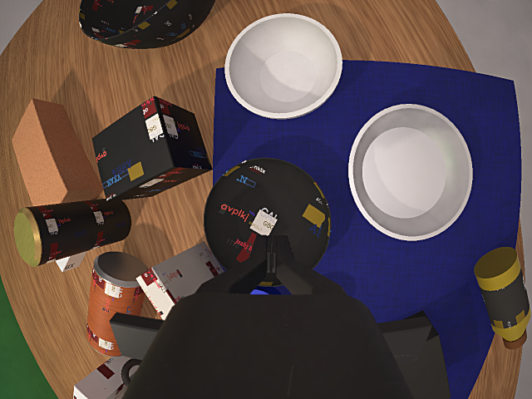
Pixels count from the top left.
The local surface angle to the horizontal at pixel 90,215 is 90 degrees.
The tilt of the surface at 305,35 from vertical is 32 degrees.
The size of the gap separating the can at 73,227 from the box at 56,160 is 0.016 meters.
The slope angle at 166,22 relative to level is 82 degrees.
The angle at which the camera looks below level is 77 degrees.
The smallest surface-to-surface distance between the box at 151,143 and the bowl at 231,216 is 0.020 meters.
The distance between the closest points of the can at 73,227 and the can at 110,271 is 0.008 meters.
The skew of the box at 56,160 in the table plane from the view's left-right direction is 51 degrees.
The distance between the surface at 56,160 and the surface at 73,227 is 0.110 meters.
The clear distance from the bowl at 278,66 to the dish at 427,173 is 0.035 meters.
